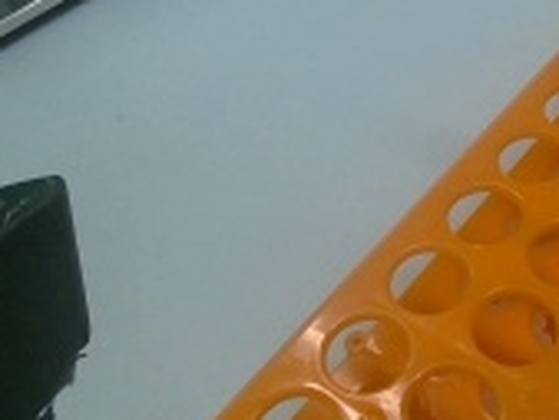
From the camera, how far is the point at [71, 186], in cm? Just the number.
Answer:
29.2
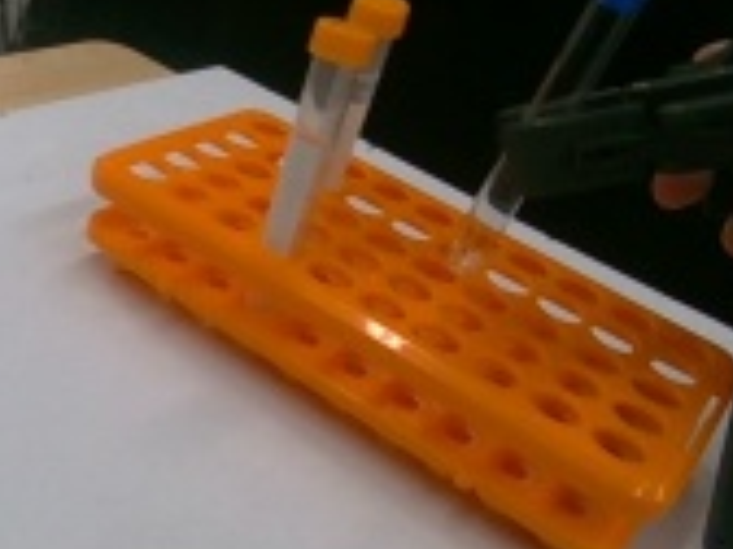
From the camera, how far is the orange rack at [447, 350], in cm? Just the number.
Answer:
34.9
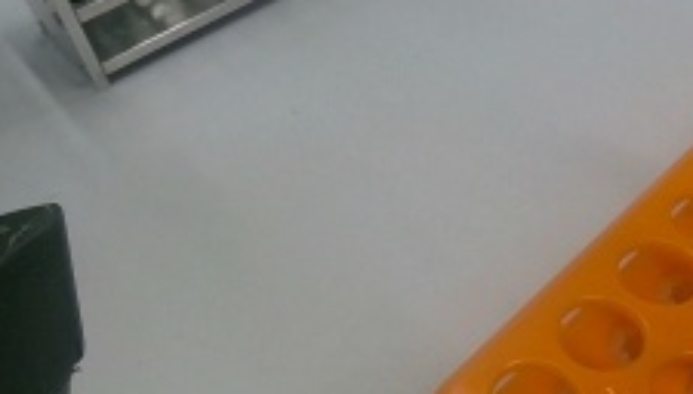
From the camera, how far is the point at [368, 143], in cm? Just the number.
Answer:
28.3
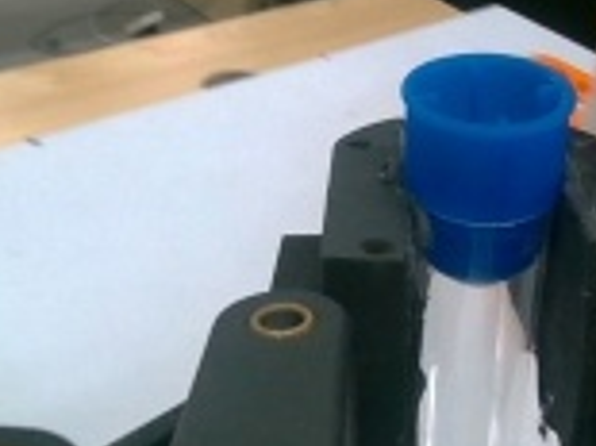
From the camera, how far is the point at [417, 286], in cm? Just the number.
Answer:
8.5
